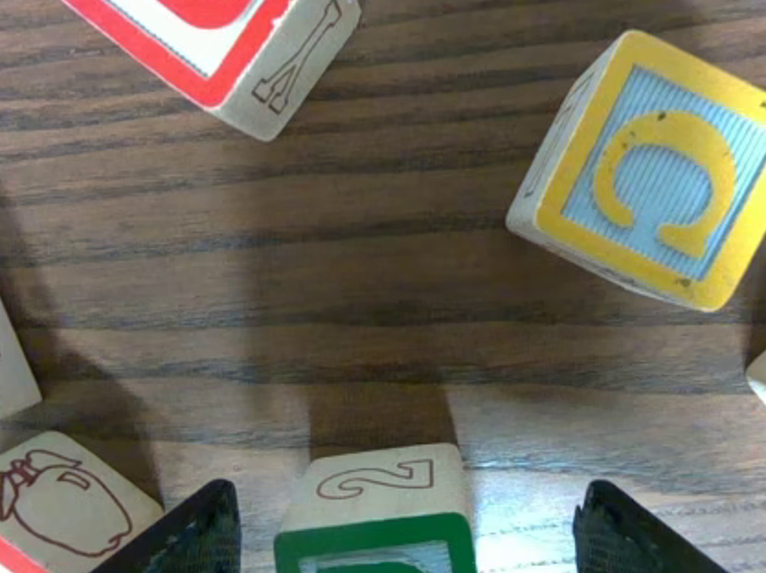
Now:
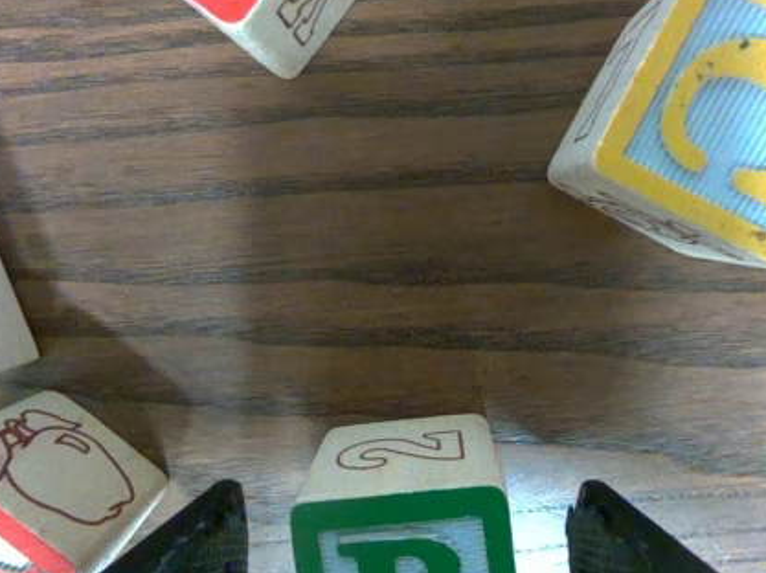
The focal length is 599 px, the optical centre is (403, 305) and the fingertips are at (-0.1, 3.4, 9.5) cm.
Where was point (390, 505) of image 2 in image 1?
[364, 531]
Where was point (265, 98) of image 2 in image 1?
[246, 158]
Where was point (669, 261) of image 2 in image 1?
[621, 298]
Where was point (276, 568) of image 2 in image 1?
out of view
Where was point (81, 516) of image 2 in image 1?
[83, 549]
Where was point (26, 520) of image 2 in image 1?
[32, 554]
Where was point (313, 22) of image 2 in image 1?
[286, 94]
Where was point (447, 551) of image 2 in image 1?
out of view
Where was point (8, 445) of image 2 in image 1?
[14, 484]
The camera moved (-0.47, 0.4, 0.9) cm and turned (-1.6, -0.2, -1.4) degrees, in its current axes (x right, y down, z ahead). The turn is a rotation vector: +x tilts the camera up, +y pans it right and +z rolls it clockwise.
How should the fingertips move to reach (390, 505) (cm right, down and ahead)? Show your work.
Match in image 1: (364, 531)
Lens distortion: small
Without the rotation = (364, 531) rotated by (1.6, 0.2, 1.4) degrees = (361, 511)
Disparity in x = 361 - 390 = -29 px
Pixels from centre = 361 - 403 = -42 px
Depth = (focal length * move right - pixels from centre * move ahead) / disparity = (599 * (-0.47) - (-42) * 0.9) / (-29) = (-281.53 - (-37.8)) / (-29) = -243.73 / (-29) = 8.4 cm
Right of the camera = (x - centre x) * depth / focal length = (390 - 403) * 8.4 / 599 = -0.2 cm
Down from the camera = (y - centre y) * depth / focal length = (505 - 305) * 8.4 / 599 = 2.8 cm
Offset = (right, down, depth) - fingertips = (-0.2, 2.8, 8.4) - (-0.1, 3.4, 9.5) = (-0.1, -0.6, -1.1) cm
Would closing now pinch that exact spot? yes
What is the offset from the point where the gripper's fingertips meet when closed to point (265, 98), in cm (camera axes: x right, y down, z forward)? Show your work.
Match in image 1: (246, 158)
Lens distortion: small
Without the rotation = (246, 158) rotated by (1.6, 0.2, 1.4) degrees = (251, 136)
Disparity in y = 136 - 98 = 38 px
Pixels from centre = 136 - 305 = -169 px
Depth = (focal length * move down - pixels from centre * move ahead) / disparity = (599 * 0.4 - (-169) * 0.9) / 38 = (239.6 - (-152.1)) / 38 = 391.7 / 38 = 10.3 cm
Right of the camera = (x - centre x) * depth / focal length = (265 - 403) * 10.3 / 599 = -2.4 cm
Down from the camera = (y - centre y) * depth / focal length = (98 - 305) * 10.3 / 599 = -3.6 cm
Offset = (right, down, depth) - fingertips = (-2.4, -3.6, 10.3) - (-0.1, 3.4, 9.5) = (-2.3, -7.0, 0.8) cm
Would closing now pinch that exact spot? no
